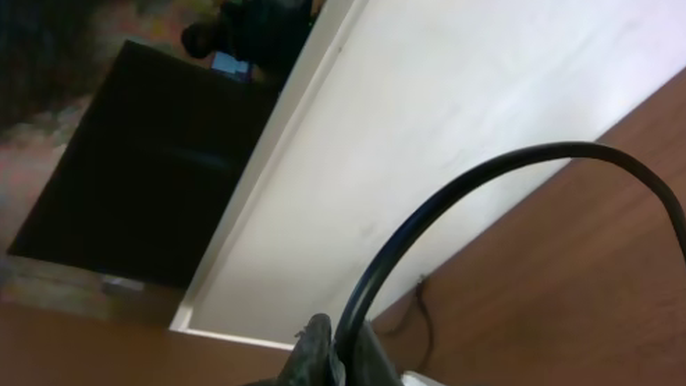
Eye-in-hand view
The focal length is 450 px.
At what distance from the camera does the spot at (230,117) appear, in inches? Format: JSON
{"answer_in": 54.6}
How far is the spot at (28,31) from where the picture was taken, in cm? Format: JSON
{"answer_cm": 272.7}
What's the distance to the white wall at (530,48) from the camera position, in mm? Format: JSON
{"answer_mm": 487}
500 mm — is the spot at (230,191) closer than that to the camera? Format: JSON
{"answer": false}
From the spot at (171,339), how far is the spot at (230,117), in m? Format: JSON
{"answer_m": 0.670}
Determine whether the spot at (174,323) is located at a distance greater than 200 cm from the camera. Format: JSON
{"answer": false}
